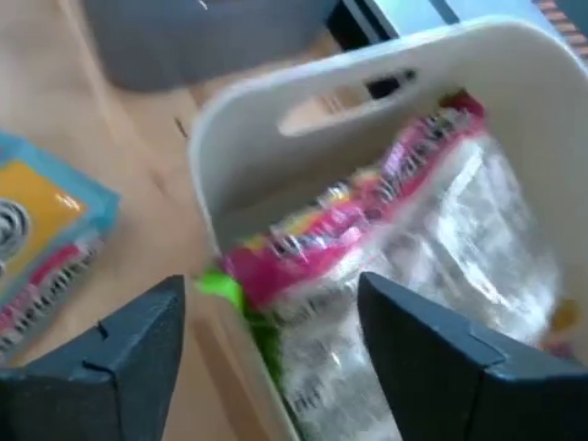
Q1. In image terms, is the pink-printed packet at 354,233 left of the end effector? Answer yes or no.
A1. No

Q2. From the tips of the fingers, how far forward along the approach axis is the pink-printed packet at 354,233, in cm? Just the number.
A2. 1.2

Q3. From the gripper's perspective, how far above or below its aim is the pink-printed packet at 354,233, in cm?
A3. up 1.1

